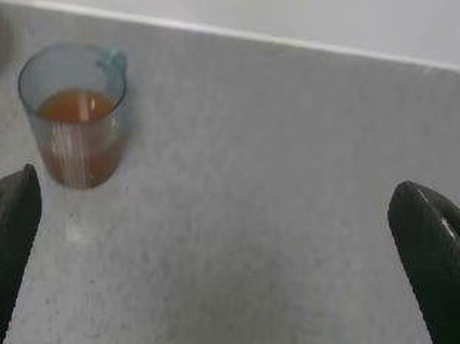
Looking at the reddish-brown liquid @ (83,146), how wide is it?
I'd put it at 7.2 cm.
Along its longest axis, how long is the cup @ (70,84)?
My estimate is 12.5 cm.
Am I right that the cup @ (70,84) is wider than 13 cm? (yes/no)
No.
